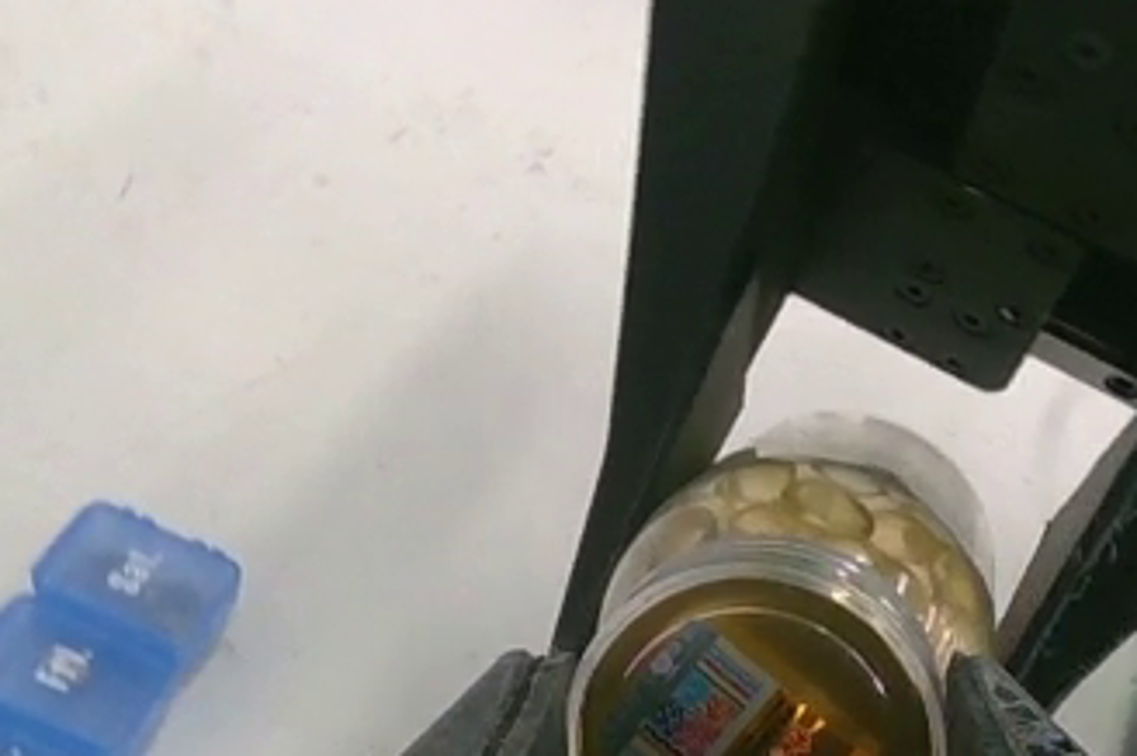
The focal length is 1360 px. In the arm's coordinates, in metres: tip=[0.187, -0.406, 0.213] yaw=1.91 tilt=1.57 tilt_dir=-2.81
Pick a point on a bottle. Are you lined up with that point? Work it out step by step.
Bottle: pixel (757, 723)
Going straight down, the gripper lands at: (764, 684)
Gap right in the image ≈ -0.003 m
Gap up in the image ≈ -0.009 m
Image right, in the arm's axes = (cos(yaw), sin(yaw)) = (cos(1.91), sin(1.91)) = (-0.333, 0.943)
Image up, in the arm's axes = (-sin(yaw), cos(yaw)) = (-0.943, -0.333)
Move = gap right × image right + gap up × image up = -0.003 × (-0.333, 0.943) + (-0.009) × (-0.943, -0.333) = (0.009, 0.000) m
Target = tip + move = (0.187, -0.406) + (0.009, 0.000) = (0.196, -0.406) m
Length of the move = √(0.009² + 0.000²) = 0.009 m
Lined up (within 0.02 m)? 0.009 < 0.02, so yes
